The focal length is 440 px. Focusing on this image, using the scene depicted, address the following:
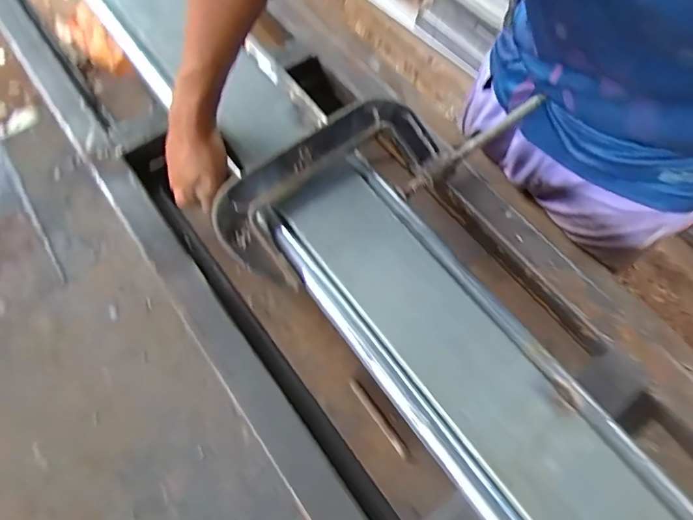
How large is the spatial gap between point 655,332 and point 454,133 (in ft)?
1.272

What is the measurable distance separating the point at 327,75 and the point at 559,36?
1.141ft

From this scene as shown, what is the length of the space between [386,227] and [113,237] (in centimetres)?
40.1

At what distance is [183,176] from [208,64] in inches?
4.49

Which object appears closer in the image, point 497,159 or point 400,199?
point 400,199

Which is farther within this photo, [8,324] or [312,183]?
[8,324]

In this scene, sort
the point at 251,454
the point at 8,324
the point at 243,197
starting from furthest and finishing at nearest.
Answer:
the point at 8,324, the point at 251,454, the point at 243,197

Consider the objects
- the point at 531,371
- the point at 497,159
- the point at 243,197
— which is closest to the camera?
the point at 531,371

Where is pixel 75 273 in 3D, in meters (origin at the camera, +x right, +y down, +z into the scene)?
(-0.359, 0.018, 0.587)

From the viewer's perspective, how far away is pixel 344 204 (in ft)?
1.463

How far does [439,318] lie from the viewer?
0.389m

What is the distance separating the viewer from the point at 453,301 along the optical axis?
39.2cm

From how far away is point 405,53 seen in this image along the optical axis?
1.701 m

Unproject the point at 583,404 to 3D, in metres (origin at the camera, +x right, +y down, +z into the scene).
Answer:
(0.198, 0.121, 0.371)

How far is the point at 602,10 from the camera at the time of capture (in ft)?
0.855

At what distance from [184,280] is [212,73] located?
7.87 inches

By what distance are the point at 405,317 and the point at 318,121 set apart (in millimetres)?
242

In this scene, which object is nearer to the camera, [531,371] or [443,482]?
[531,371]

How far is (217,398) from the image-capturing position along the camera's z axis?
510 millimetres

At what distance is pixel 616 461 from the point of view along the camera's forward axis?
0.348m

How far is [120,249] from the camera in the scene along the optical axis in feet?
1.976

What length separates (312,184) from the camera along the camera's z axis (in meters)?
0.446

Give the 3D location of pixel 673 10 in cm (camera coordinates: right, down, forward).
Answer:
(15.9, -12.1, 21.5)
